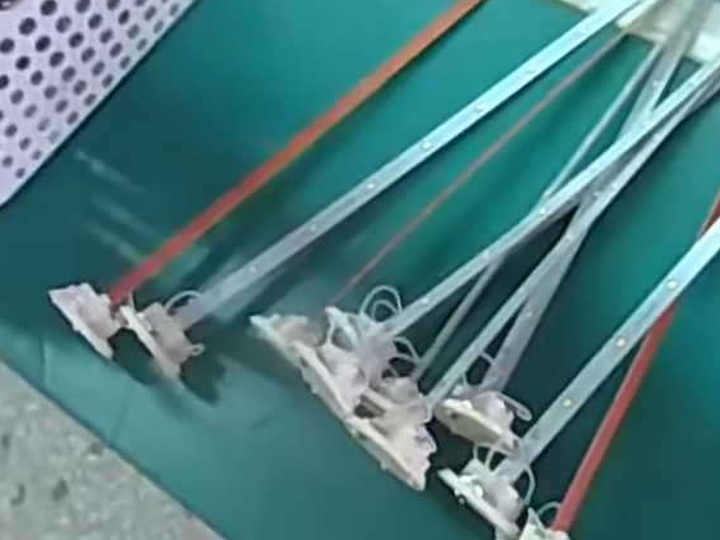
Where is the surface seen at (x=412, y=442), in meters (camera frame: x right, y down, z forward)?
(0.021, 0.064, 0.391)

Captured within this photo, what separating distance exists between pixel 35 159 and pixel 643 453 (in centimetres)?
33.4

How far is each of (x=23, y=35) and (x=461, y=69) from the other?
205 mm

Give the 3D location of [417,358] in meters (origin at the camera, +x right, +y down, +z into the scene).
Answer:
(0.025, 0.037, 0.434)

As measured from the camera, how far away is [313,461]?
449 mm

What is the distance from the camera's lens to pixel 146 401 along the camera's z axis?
48.7 cm

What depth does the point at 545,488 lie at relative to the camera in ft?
1.312

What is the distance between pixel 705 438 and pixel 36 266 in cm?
33.3

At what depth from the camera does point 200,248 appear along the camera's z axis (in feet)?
1.661

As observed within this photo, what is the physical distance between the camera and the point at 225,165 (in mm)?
556

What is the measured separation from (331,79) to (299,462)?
0.706ft

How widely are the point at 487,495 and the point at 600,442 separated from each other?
52 mm

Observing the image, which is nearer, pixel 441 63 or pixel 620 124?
pixel 620 124

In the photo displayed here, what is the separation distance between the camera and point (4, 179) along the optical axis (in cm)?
53.5

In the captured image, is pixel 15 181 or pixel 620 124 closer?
pixel 620 124

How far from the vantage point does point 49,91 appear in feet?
1.712

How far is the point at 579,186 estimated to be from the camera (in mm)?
448

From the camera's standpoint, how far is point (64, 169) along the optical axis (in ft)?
1.808

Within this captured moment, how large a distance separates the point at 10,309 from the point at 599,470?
296 millimetres

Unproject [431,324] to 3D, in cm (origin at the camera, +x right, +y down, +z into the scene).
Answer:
(3.1, 2.3, 43.9)
